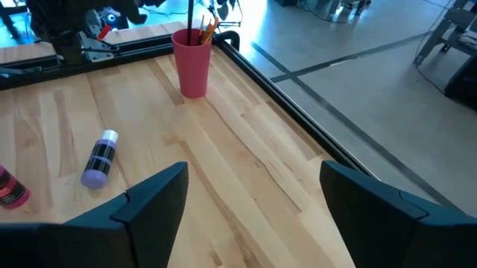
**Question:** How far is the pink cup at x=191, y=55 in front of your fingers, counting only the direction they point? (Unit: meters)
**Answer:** 0.383 meters.

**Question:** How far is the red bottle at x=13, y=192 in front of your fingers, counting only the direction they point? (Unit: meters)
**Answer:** 0.183 meters.

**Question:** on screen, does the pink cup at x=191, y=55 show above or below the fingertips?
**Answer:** Above.

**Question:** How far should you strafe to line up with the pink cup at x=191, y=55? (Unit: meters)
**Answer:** Left 0.099 meters.

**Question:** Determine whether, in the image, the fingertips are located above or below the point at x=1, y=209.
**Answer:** Above.

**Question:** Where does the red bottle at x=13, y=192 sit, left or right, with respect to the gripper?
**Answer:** Left.

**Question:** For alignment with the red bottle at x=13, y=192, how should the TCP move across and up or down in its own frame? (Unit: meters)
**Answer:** Left 0.318 meters, down 0.139 meters.

